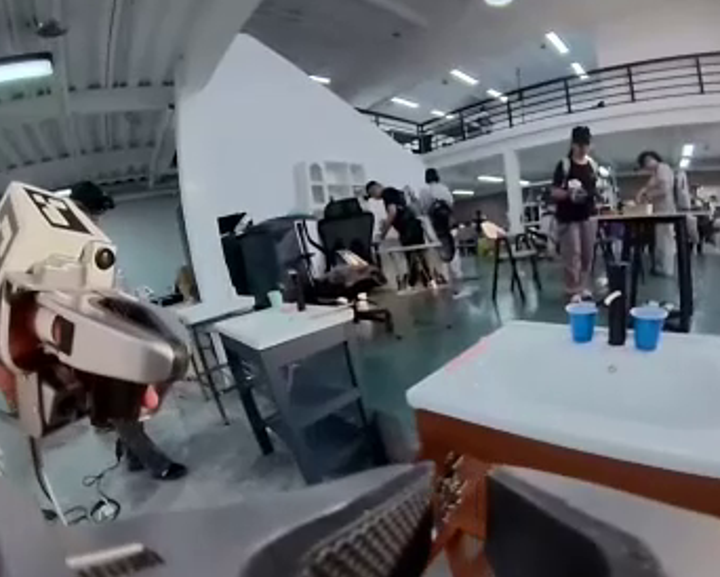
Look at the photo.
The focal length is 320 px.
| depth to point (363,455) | 1.4 meters. |
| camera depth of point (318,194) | 4.1 meters. |
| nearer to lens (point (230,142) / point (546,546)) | Point (546,546). |
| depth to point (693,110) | 2.7 meters. |
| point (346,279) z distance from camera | 2.5 meters. |
